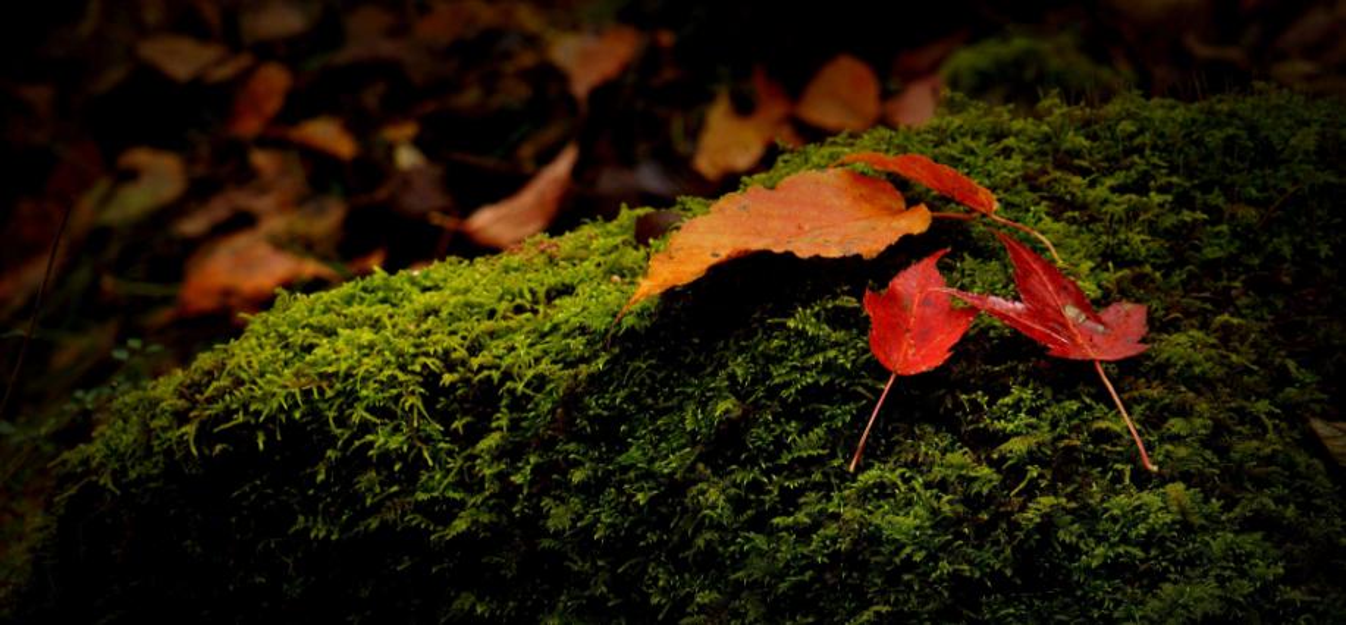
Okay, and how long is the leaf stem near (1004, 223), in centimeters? Around 4.2 cm.
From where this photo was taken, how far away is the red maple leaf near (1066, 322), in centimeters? Around 24.1 cm.
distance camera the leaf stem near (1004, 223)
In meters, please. Around 0.274 m.
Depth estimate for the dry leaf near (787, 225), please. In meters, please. Around 0.261 m.
